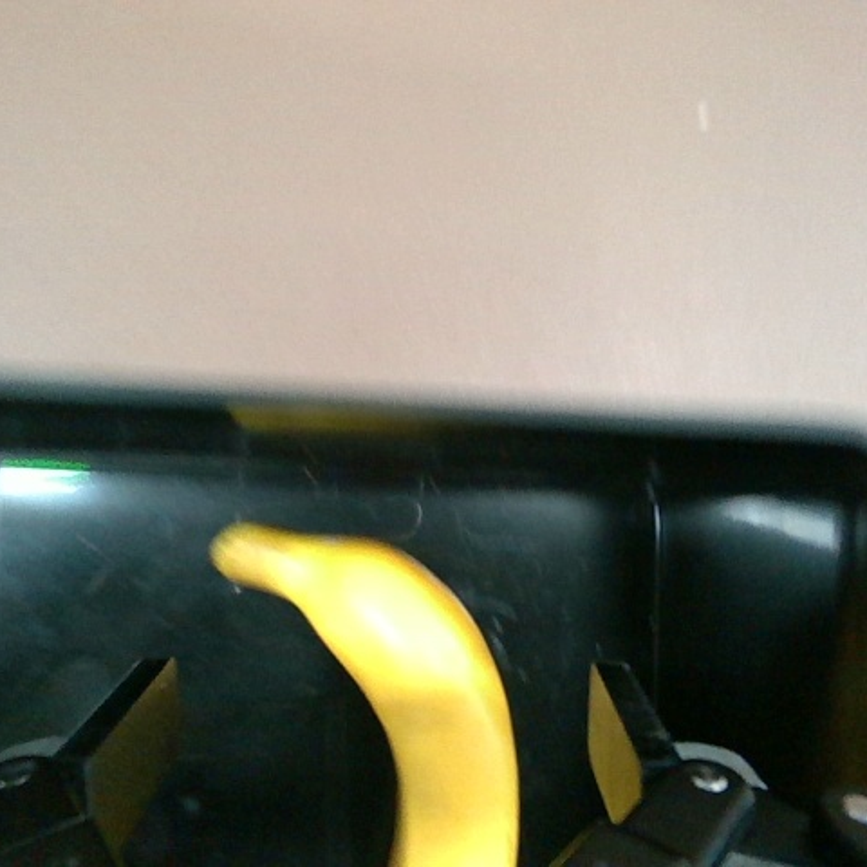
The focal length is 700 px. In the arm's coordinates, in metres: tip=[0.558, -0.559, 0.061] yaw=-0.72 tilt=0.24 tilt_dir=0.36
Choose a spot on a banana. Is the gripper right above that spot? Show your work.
Banana: at (409, 642)
Where the gripper would land: (384, 704)
Gap right in the picture ≈ 0.005 m
Gap up in the picture ≈ 0.015 m
Picture right, in the arm's axes = (cos(yaw), sin(yaw)) = (cos(-0.72), sin(-0.72)) = (0.752, -0.659)
Picture up, in the arm's axes = (-sin(yaw), cos(yaw)) = (0.659, 0.752)
Move = gap right × picture right + gap up × picture up = 0.005 × (0.752, -0.659) + 0.015 × (0.659, 0.752) = (0.014, 0.008) m
New position = tip + move = (0.558, -0.559) + (0.014, 0.008) = (0.572, -0.551) m
Distance to move = √(0.014² + 0.008²) = 0.016 m
Lined up (within 0.02 m)? 0.016 < 0.02, so yes
